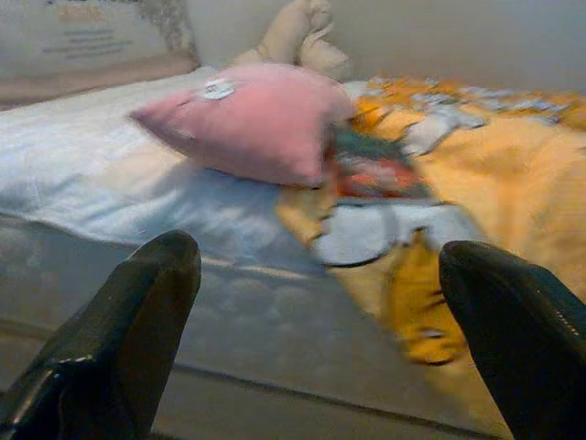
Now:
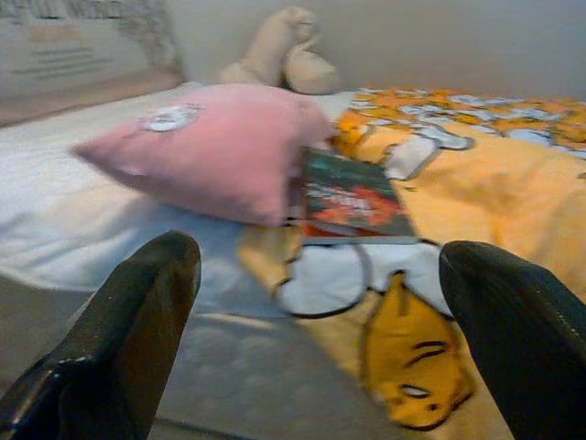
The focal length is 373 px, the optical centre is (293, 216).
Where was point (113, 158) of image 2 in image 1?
[170, 121]
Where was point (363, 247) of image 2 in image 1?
[388, 207]
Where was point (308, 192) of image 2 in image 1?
[339, 160]
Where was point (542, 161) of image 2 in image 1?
[549, 137]
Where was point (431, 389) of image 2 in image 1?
[446, 330]
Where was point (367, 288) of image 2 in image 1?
[392, 242]
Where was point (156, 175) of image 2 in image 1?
[206, 139]
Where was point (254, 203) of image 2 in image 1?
[294, 164]
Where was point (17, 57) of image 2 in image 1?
[49, 36]
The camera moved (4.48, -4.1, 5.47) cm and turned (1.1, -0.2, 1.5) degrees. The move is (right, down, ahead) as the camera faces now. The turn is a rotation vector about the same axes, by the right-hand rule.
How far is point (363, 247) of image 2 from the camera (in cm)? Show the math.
In image 1: (388, 207)
Lens distortion: small
Without the rotation = (388, 207) rotated by (-1.1, 0.2, -1.5) degrees = (389, 212)
Disparity in y = 212 − 247 = -35 px
Pixels from centre = 212 − 216 = -4 px
Depth = (focal length × move down − pixels from centre × move ahead) / disparity = (373 × (-4.1) − (-4) × 5.47) / (-35) = (-1529.3 − (-21.88)) / (-35) = -1507.42 / (-35) = 43.1 cm
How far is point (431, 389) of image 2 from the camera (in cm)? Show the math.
In image 1: (446, 330)
Lens distortion: small
Without the rotation = (446, 330) rotated by (-1.1, 0.2, -1.5) degrees = (451, 334)
Disparity in y = 334 − 389 = -55 px
Pixels from centre = 334 − 216 = 118 px
Depth = (focal length × move down − pixels from centre × move ahead) / disparity = (373 × (-4.1) − 118 × 5.47) / (-55) = (-1529.3 − 645.46) / (-55) = -2174.76 / (-55) = 39.5 cm
